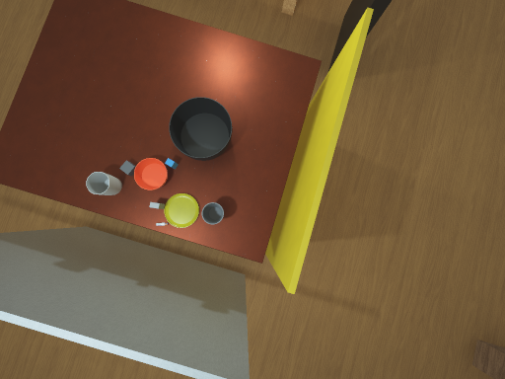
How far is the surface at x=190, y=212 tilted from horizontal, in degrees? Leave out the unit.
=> 2
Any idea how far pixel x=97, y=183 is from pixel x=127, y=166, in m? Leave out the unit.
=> 0.128
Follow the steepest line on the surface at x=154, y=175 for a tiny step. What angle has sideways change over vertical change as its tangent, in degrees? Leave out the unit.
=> 90
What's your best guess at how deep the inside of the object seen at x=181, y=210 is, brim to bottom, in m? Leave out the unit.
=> 0.008
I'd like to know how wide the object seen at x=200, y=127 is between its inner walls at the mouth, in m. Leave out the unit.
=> 0.223
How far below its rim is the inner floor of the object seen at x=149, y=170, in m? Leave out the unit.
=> 0.045
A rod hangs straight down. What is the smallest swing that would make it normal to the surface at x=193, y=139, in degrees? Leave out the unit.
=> 0
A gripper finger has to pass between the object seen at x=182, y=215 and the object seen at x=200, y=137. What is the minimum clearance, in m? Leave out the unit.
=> 0.141
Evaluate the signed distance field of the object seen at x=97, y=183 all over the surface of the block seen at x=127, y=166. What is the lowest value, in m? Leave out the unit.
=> 0.037
